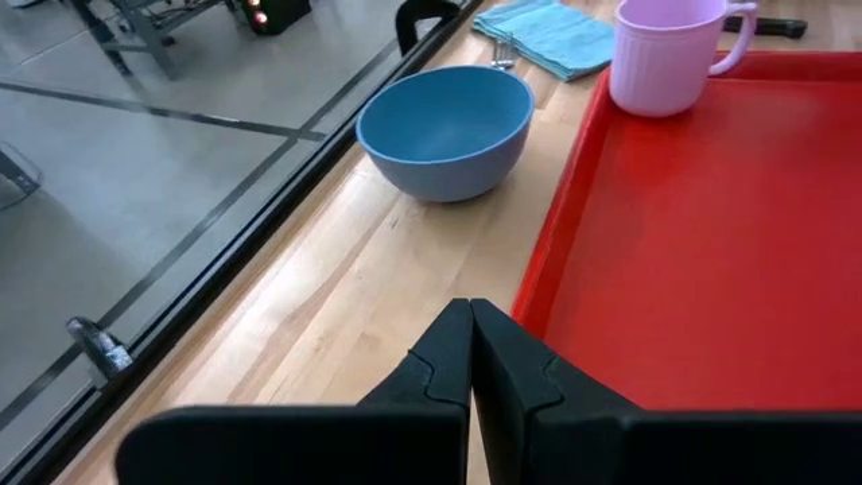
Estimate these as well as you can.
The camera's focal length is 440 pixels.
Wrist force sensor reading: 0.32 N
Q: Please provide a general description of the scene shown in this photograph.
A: The photograph shows a light wooden work surface holding a blue bowl, a red tray, a pink-purple mug and a folded light blue cloth. The dark jaws of a gripper are visible at the bottom, and a grey floor with dark lines lies beyond the edge of the surface.
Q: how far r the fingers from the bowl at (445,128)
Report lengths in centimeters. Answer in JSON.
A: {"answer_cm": 35.9}
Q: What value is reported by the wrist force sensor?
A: The wrist force sensor reports a value of 0.32 N.
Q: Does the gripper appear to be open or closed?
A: It appears closed.
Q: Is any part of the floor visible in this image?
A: Yes, part of the floor is visible.
